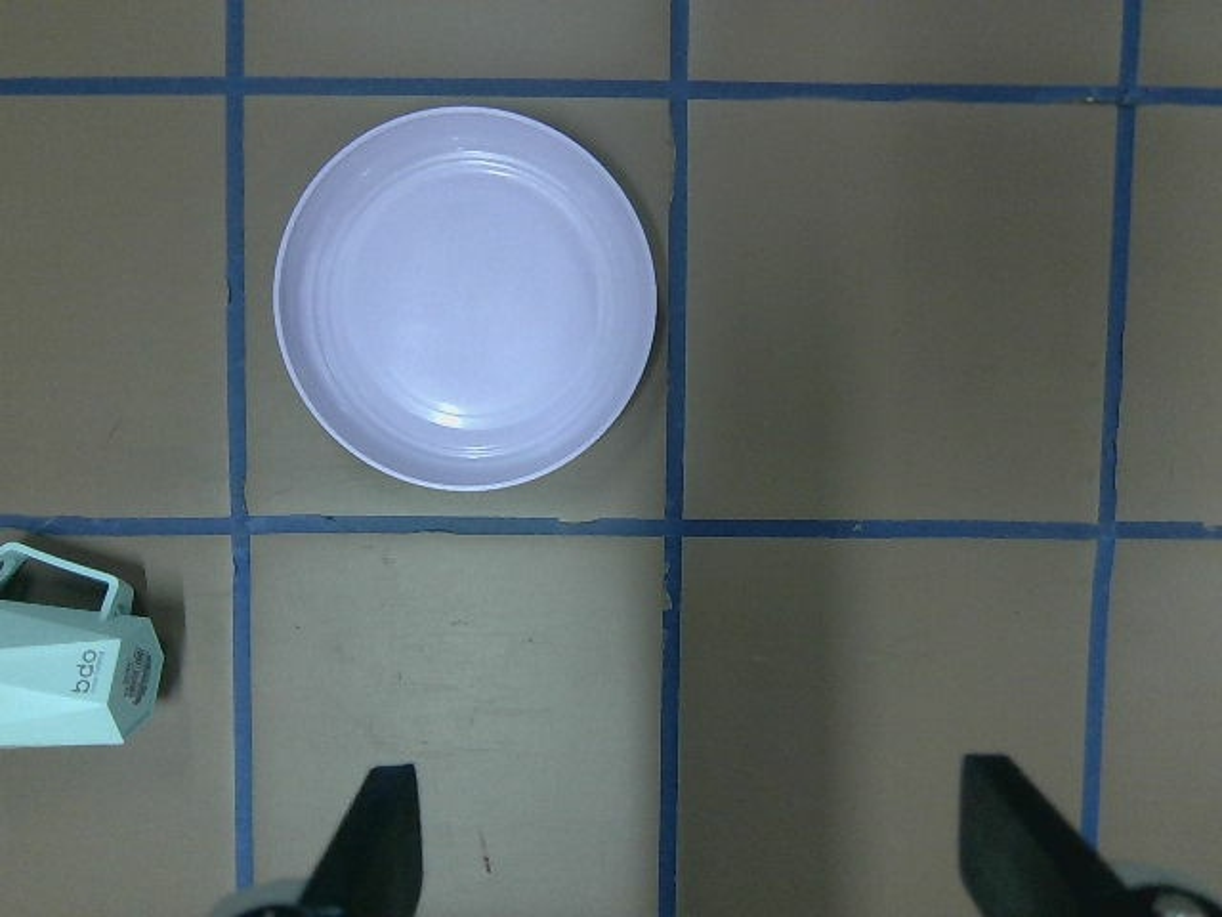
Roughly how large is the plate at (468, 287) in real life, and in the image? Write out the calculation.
True size ≈ 20.1 cm
Opposite edges: (464, 107), (464, 490)
Apparent size = 490 - 107 = 383 px
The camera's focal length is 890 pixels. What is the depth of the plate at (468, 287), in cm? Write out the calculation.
Depth = focal length * true size / apparent size = 890 * 20.1 / 383 = 46.7 cm
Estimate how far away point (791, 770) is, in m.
0.506
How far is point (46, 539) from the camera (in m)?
0.497
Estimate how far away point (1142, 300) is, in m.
0.490
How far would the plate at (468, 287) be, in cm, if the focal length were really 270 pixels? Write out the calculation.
Depth = focal length * true size / apparent size = 270 * 20.1 / 383 = 14.2 cm
